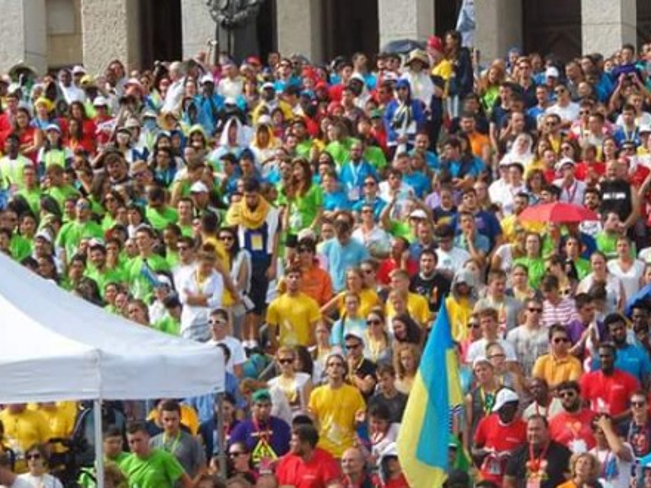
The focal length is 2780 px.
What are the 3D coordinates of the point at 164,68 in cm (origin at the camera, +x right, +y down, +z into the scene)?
(-207, -226, 3583)

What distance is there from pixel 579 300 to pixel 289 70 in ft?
36.9

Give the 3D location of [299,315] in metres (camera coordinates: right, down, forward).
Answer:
(-0.23, 0.64, 24.88)

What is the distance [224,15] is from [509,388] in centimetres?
1788

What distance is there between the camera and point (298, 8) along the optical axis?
45.9 meters

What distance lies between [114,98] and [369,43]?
16.7 metres

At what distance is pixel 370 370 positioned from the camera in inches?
901

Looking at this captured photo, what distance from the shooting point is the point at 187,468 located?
20773mm

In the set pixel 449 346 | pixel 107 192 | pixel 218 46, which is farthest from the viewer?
pixel 218 46

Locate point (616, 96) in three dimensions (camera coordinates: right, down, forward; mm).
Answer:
(3230, -1635, 30902)

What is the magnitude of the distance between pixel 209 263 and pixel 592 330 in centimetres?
403

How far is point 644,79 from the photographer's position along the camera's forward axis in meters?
32.7

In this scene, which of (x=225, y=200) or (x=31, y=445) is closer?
(x=31, y=445)

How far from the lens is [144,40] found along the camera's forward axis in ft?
163

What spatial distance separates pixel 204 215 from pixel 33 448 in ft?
25.5

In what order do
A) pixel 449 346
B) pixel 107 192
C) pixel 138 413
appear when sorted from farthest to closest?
pixel 107 192, pixel 138 413, pixel 449 346

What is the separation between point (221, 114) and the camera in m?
32.7

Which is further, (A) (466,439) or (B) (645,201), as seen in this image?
(B) (645,201)

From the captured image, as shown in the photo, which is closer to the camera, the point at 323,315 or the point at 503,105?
the point at 323,315

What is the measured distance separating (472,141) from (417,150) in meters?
1.16

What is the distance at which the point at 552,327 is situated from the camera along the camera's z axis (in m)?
22.7

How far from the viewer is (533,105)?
3169 cm

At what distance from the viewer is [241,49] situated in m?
39.5
